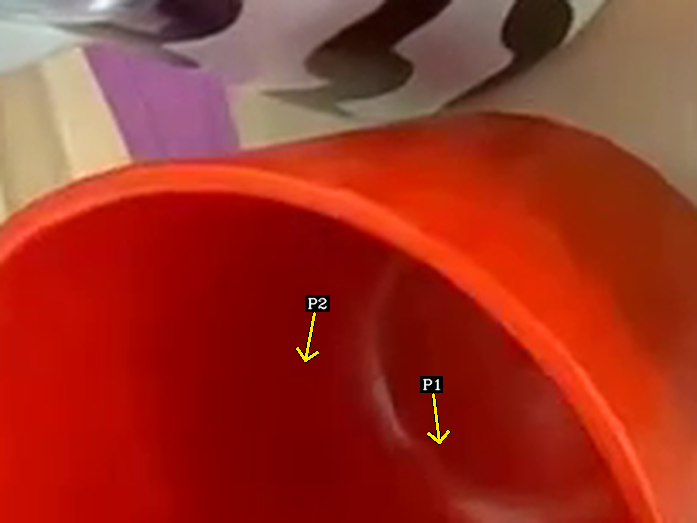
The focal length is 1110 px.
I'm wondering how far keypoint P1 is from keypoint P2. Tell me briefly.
Somewhere around 2.6 centimetres.

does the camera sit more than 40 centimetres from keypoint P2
no

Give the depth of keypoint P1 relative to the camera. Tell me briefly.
About 17.8 centimetres.

